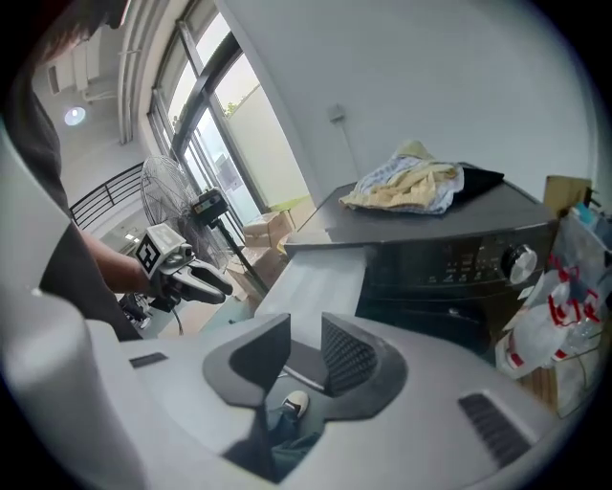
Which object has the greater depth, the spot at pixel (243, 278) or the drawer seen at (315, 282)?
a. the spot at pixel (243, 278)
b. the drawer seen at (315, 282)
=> a
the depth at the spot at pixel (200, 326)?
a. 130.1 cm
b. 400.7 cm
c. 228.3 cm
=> a
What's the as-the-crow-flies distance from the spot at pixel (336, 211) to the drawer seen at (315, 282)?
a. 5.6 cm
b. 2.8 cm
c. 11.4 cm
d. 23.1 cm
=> d
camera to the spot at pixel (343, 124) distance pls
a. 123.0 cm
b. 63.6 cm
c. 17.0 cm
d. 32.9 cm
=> b
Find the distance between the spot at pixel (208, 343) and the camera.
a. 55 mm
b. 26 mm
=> a
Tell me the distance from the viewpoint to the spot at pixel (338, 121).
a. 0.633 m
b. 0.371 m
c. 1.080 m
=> a
